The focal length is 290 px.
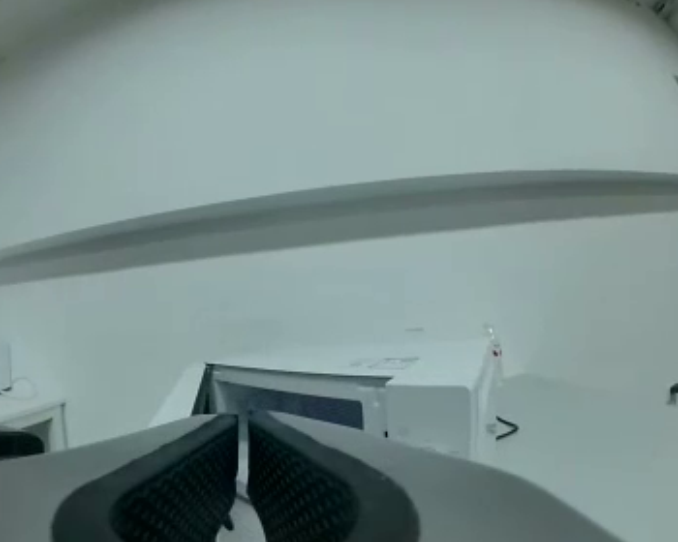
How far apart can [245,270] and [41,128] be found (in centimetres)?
129.8

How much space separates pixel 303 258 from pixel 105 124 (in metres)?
1.020

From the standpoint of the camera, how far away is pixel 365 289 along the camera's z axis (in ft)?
3.348

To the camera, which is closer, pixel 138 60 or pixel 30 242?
pixel 30 242

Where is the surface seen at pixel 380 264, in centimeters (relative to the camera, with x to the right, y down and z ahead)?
(14.4, -2.3, 103.8)

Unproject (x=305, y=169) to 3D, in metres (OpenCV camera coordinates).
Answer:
(-0.100, -0.331, 0.926)

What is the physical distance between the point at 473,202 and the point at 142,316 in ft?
4.341

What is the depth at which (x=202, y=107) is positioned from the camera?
933mm

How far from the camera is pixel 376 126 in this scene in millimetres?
974

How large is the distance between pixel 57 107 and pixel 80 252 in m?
0.800

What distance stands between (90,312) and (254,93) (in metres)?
1.105

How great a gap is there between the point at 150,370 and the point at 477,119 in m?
1.527

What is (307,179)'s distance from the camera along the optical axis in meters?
0.921

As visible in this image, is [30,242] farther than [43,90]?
No

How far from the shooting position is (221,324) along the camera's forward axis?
3.125 ft

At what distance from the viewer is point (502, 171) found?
3.255 ft

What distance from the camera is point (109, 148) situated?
875mm

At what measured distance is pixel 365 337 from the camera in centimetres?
99.8

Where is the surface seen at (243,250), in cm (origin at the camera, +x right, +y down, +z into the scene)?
(-33.6, -7.3, 99.6)

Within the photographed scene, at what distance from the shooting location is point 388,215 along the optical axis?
1066mm
